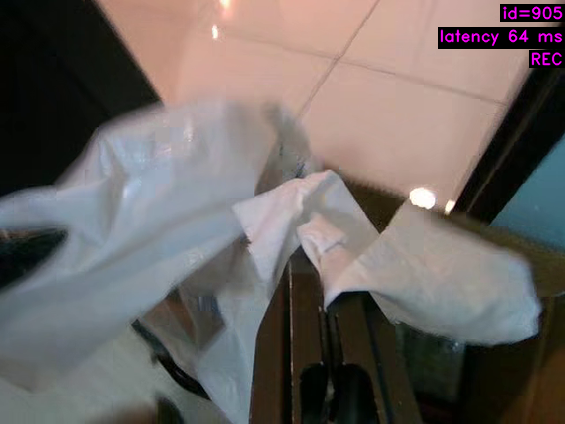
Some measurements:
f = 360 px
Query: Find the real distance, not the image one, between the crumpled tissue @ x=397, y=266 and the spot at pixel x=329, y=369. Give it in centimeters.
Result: The 3D distance between the crumpled tissue @ x=397, y=266 and the spot at pixel x=329, y=369 comes to 2.8 cm.
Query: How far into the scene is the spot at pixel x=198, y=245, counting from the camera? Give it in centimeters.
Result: The spot at pixel x=198, y=245 appears at a camera distance of 12.7 cm.
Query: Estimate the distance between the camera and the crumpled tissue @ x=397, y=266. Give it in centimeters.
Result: Measured from the camera, the crumpled tissue @ x=397, y=266 is 8.2 cm away.
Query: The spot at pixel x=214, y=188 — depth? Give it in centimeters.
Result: The spot at pixel x=214, y=188 is at a depth of 12.7 cm.
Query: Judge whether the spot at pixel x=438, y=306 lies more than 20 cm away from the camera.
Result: no
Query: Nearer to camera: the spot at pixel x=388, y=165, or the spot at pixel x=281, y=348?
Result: Of the spot at pixel x=388, y=165 and the spot at pixel x=281, y=348, the camera is closer to the spot at pixel x=281, y=348.
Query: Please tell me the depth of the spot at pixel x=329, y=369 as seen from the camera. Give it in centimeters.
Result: Along the camera's viewing axis, the spot at pixel x=329, y=369 is 6.7 cm out.
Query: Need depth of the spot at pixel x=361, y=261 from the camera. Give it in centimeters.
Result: The spot at pixel x=361, y=261 lies at roughly 8.1 cm from the camera.
